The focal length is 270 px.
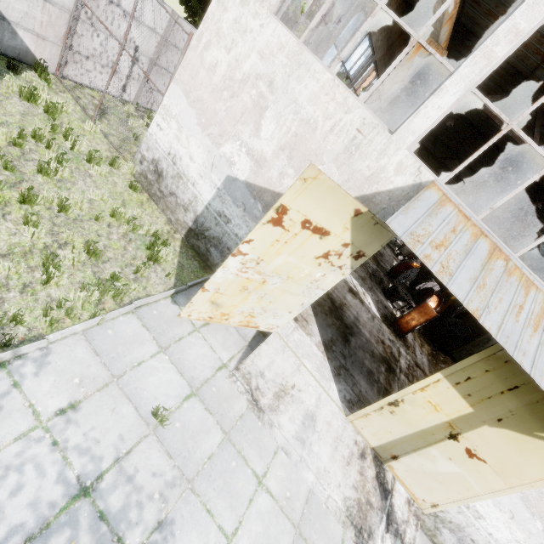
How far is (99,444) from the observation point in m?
3.76

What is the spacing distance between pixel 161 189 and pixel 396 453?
9.27 meters

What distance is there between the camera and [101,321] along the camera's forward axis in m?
4.68

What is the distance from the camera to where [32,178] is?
19.1 feet

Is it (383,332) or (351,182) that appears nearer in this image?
(351,182)

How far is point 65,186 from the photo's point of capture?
628cm

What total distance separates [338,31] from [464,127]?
12.3 meters

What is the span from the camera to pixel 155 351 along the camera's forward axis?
5.16 meters

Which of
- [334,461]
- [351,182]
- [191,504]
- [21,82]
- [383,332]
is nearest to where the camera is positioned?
[191,504]

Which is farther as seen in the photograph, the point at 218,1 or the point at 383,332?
the point at 383,332

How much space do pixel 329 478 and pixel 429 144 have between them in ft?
101

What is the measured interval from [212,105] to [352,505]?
9550 millimetres

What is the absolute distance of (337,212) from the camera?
4.51m

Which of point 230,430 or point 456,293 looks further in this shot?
point 230,430

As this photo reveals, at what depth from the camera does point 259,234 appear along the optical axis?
436cm

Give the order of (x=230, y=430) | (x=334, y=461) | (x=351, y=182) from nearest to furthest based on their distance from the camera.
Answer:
(x=230, y=430) < (x=351, y=182) < (x=334, y=461)

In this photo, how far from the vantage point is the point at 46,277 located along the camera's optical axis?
4445 millimetres

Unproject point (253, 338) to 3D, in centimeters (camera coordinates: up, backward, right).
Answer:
(-177, -720, -48)

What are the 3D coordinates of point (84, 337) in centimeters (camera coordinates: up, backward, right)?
(-109, -450, -310)

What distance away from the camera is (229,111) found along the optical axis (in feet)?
21.2

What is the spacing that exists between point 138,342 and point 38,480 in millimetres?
2199

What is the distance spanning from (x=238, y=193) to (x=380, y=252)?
22.5 m

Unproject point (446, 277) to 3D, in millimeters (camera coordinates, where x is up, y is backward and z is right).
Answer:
(-81, -3994, 2565)
